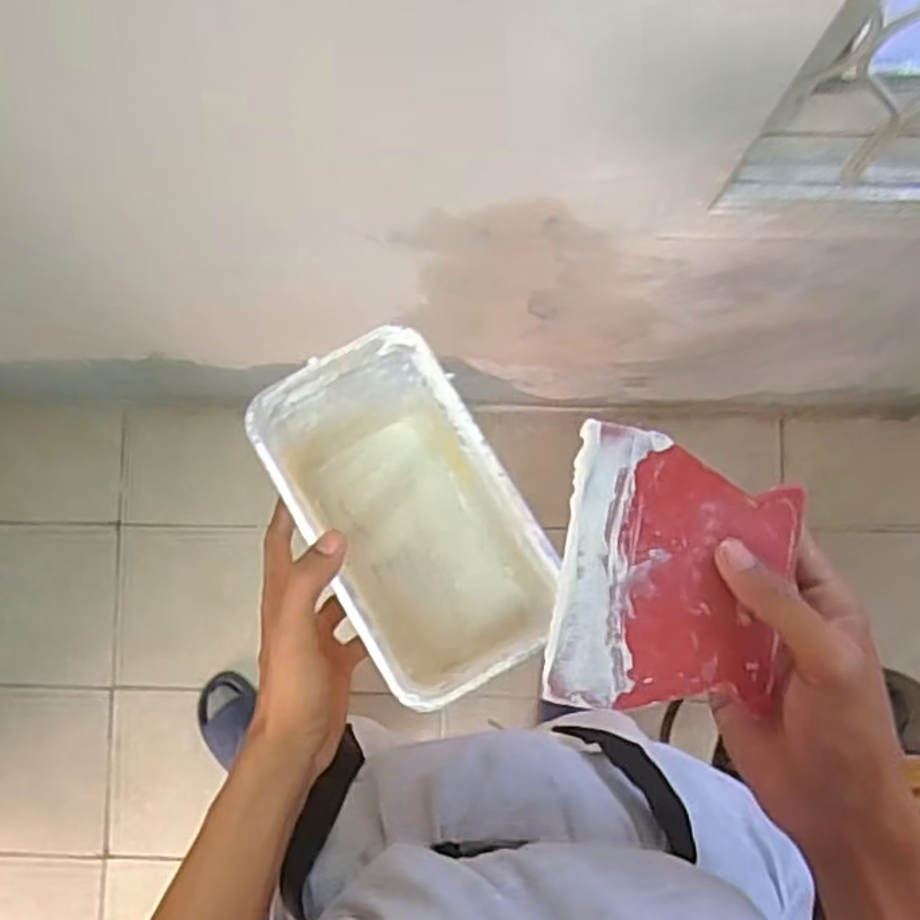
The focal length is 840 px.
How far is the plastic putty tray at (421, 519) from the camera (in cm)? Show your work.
Endpoints: (311, 359), (501, 674)
Real size ≈ 22.8 cm
Apparent size = √((501 - 311)² + (674 - 359)²) = 368 px
Depth = focal length × real size / apparent size = 840 × 22.8 / 368 = 52.0 cm
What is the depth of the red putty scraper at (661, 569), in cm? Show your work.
Endpoints: (665, 434), (618, 710)
Real size ≈ 12.6 cm
Apparent size = √((665 - 618)² + (710 - 434)²) = 280 px
Depth = focal length × real size / apparent size = 840 × 12.6 / 280 = 37.8 cm
